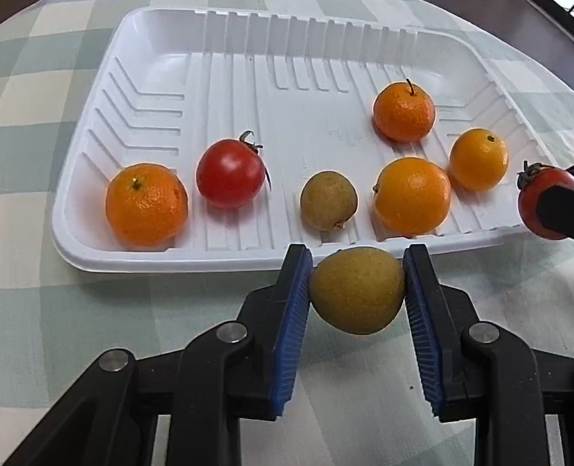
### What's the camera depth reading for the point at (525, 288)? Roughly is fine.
20 cm

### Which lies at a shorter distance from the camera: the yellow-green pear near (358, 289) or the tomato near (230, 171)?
the yellow-green pear

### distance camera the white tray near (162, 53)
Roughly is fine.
27 cm

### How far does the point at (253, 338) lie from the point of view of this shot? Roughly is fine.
9 cm

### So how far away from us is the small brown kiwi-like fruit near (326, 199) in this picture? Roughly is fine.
19 cm

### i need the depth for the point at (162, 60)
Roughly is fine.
27 cm

